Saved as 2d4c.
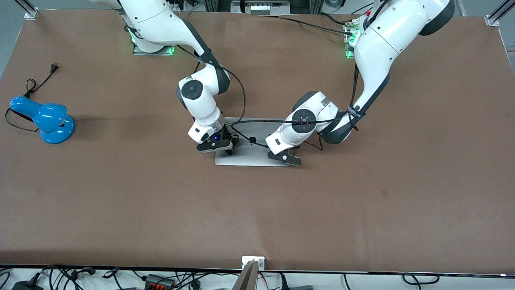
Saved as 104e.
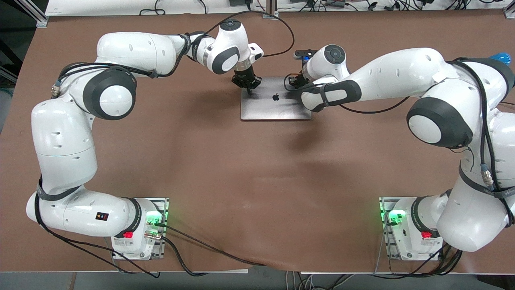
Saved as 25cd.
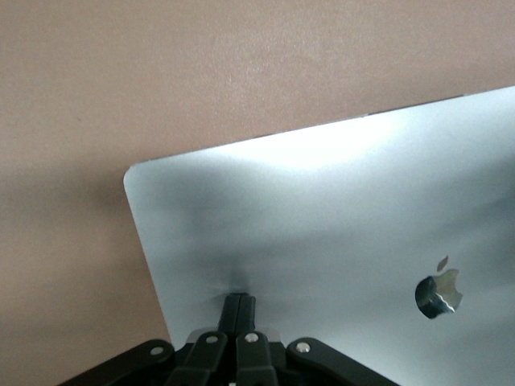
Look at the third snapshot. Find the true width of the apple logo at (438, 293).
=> Approx. 2.6 cm.
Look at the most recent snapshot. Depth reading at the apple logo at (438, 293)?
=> Approx. 18.7 cm.
